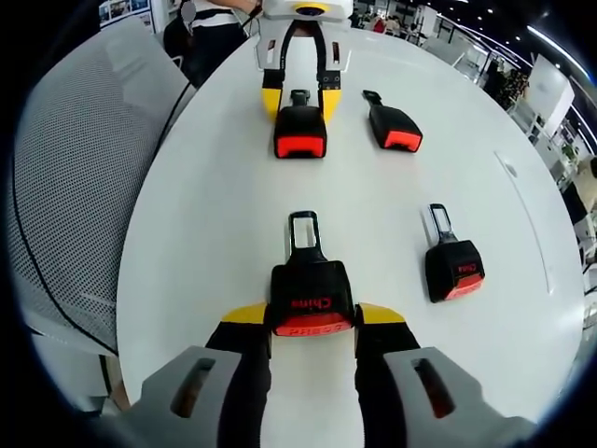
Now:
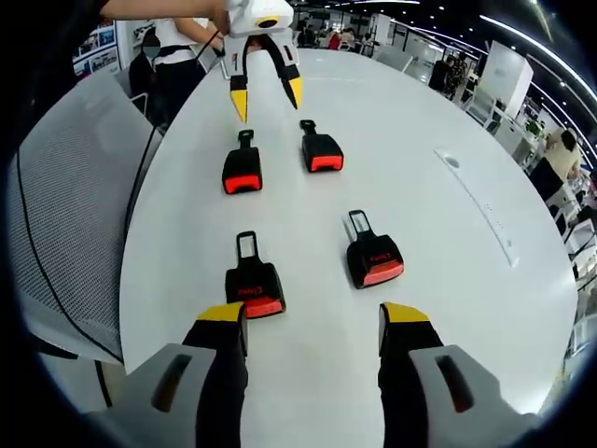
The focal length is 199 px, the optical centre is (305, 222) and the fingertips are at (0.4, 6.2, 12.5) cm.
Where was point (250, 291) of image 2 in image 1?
[312, 303]
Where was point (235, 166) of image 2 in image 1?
[291, 124]
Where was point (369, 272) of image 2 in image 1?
[456, 286]
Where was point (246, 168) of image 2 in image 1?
[306, 128]
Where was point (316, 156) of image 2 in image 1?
[393, 130]
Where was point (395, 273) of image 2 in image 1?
[473, 288]
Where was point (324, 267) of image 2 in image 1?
[398, 269]
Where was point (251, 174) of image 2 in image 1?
[313, 135]
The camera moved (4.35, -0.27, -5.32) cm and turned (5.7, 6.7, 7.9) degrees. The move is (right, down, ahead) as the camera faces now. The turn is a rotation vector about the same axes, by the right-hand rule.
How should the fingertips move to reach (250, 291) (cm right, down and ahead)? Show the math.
Match in image 1: (312, 303)
Lens distortion: too large to triangulate
Estimated depth ~ 15.3 cm
Right of the camera ~ -4.5 cm
Down from the camera ~ 5.7 cm
From the fingertips = (right, down, depth) - fingertips = (-4.5, 5.7, 15.3) - (0.4, 6.2, 12.5) = (-4.9, -0.5, 2.8) cm
Between the fingers? no
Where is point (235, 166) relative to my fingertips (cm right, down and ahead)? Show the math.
Match in image 1: (291, 124)
Lens distortion: too large to triangulate
Estimated depth ~ 23.3 cm
Right of the camera ~ -8.8 cm
Down from the camera ~ -7.0 cm
From the fingertips = (right, down, depth) - fingertips = (-8.8, -7.0, 23.3) - (0.4, 6.2, 12.5) = (-9.2, -13.2, 10.8) cm
Between the fingers? no
